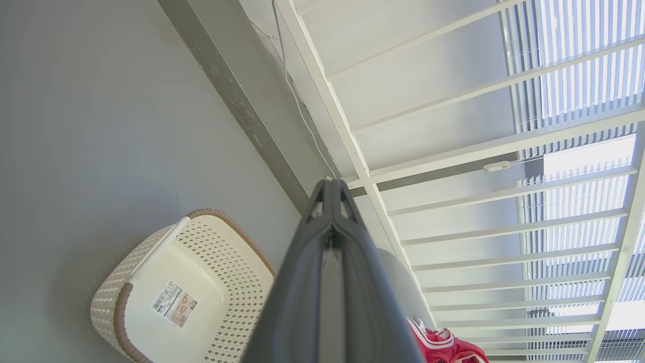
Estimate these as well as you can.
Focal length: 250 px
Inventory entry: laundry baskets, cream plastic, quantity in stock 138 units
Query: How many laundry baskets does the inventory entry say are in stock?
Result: The entry lists 138 units in stock.
Query: What's the distance to the point at [201, 130] from the camera position?
Result: roughly 60.9 centimetres
Query: In three-dimensional space, how far apart are the clothing near [438, 342] and the basket near [221, 242]?
Result: roughly 53.5 centimetres
Query: Estimate depth: the basket near [221, 242].
Result: roughly 47.8 centimetres
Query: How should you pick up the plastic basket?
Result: Grip it by its rim or handle and lift gently, keeping it level.
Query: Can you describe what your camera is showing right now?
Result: My dark gripper points into a room with a grey floor, a cream perforated basket, a white slatted frame, a bit of red fabric and bright windows with blinds.
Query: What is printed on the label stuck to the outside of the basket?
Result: The label is inside the basket, not outside.
Query: Find the distance between the clothing near [438, 342] and the camera.
Result: roughly 54.6 centimetres
